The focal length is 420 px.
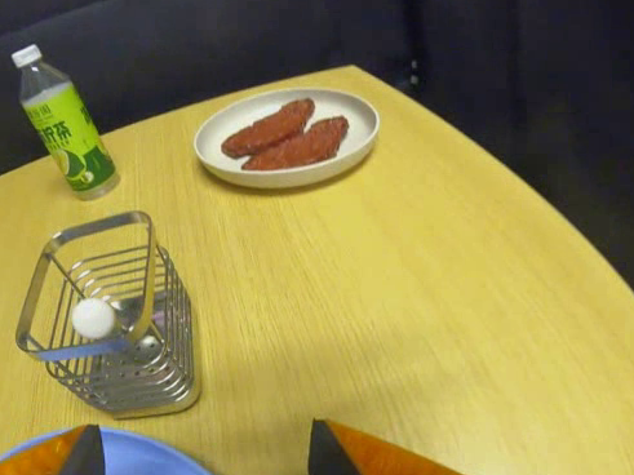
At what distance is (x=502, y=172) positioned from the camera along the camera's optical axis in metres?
0.383

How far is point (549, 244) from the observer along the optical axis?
0.304 m

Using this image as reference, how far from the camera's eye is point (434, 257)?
12.18 inches

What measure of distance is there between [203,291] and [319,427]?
0.648 feet

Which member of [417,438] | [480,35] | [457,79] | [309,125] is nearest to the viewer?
[417,438]

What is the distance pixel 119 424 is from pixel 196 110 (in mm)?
506

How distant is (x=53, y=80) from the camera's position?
0.346m

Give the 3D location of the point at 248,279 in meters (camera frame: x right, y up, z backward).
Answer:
(-0.051, -0.036, -0.314)

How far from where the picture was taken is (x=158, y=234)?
14.54 inches

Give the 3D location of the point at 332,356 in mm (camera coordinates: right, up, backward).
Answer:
(12, -84, -255)

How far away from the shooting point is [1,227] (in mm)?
425

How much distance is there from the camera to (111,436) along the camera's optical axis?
0.199 m

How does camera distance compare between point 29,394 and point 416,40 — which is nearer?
point 29,394

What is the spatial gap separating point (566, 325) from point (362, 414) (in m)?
0.155

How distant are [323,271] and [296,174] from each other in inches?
4.53

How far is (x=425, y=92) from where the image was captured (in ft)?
2.834

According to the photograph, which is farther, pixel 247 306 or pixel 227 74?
pixel 227 74

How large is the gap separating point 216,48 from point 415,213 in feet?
1.708

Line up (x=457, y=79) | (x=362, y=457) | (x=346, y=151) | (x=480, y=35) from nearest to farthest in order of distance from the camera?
(x=362, y=457), (x=346, y=151), (x=480, y=35), (x=457, y=79)

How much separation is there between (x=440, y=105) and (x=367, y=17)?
0.259 meters

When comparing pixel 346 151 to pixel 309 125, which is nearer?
pixel 346 151

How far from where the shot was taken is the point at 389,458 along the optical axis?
11.0 cm

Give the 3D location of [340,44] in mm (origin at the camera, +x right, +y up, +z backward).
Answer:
(67, 423, -739)
